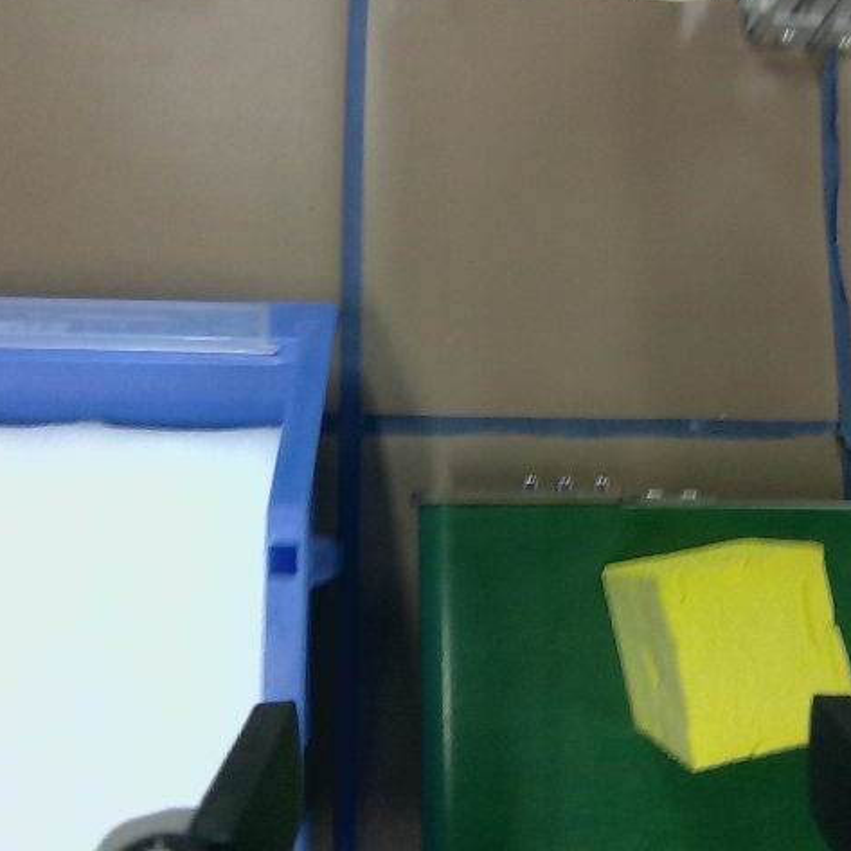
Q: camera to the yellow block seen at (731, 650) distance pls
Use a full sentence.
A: The picture puts the yellow block seen at (731, 650) at a depth of 11.3 inches.
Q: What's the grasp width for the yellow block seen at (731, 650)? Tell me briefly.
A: The yellow block seen at (731, 650) is roughly 3.1 inches across.
